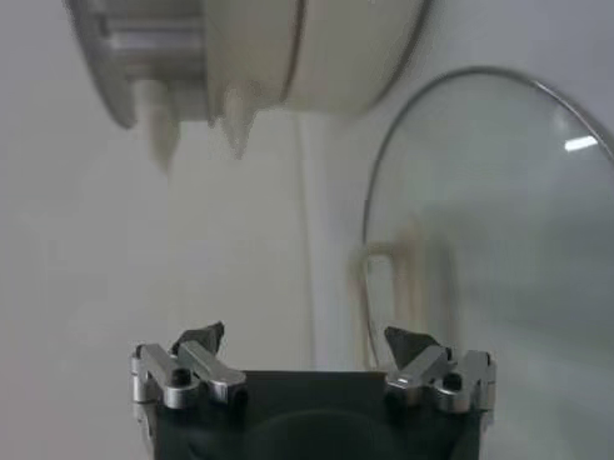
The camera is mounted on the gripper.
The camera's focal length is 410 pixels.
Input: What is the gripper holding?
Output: Nothing
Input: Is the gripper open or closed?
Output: Open
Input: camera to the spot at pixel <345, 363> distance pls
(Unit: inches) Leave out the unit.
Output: 20.6
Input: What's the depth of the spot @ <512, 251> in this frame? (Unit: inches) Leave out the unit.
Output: 8.9
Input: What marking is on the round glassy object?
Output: It has a bright white streak of reflected light near its edge.
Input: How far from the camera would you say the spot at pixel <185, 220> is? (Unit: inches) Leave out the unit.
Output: 24.7
